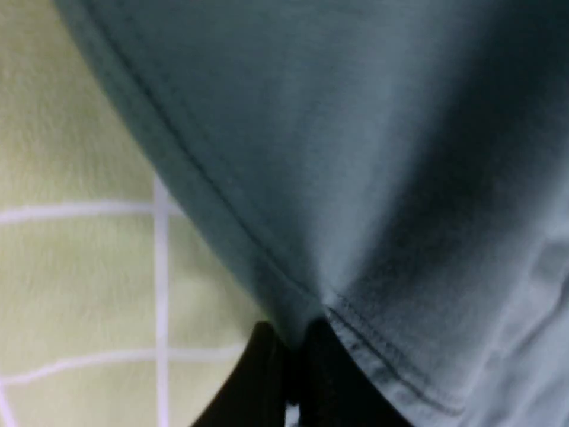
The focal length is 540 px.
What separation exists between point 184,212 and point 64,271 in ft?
0.088

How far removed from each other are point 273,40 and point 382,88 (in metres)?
0.026

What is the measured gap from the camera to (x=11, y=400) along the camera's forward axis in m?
0.125

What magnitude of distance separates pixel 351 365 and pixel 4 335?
2.90 inches

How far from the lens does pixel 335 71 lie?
10.1 cm

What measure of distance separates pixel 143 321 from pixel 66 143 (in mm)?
48

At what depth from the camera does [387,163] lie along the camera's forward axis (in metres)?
0.122

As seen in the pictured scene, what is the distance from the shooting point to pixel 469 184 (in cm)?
13.3

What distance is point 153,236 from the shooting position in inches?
4.35

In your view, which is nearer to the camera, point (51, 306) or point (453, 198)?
point (51, 306)

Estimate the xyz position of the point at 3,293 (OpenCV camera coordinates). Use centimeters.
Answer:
(-5.6, 1.6, 10.7)

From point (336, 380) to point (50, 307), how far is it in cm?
6.3

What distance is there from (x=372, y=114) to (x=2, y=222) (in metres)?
0.074

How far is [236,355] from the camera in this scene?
139 mm

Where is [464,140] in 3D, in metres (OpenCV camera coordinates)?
(0.042, -0.017, 0.126)

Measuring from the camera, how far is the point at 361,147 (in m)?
0.115

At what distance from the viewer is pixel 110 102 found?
0.304ft

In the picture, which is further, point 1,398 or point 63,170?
point 1,398

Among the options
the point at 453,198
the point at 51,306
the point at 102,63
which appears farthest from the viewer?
the point at 453,198

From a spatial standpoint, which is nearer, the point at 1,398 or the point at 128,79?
the point at 128,79

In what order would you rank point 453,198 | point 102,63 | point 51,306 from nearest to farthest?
point 102,63, point 51,306, point 453,198

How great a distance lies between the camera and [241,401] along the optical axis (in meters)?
0.082

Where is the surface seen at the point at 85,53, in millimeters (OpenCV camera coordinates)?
(-32, -26, 87)
